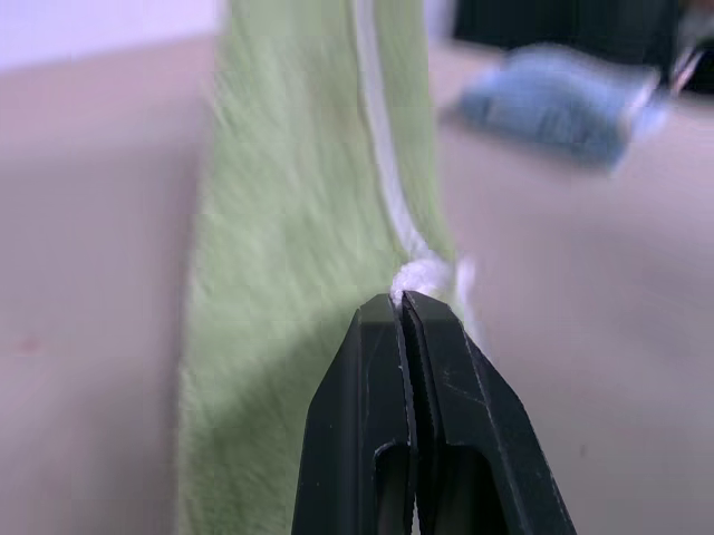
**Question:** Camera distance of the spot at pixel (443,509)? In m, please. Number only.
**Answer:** 0.063

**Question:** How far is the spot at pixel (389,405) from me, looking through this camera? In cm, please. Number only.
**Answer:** 6.2

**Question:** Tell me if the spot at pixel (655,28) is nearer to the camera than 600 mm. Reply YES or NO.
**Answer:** NO

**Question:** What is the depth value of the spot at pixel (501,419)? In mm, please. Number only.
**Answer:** 61

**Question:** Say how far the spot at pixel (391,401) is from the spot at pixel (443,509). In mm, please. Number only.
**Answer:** 18

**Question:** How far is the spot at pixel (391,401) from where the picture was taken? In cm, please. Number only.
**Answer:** 6.2

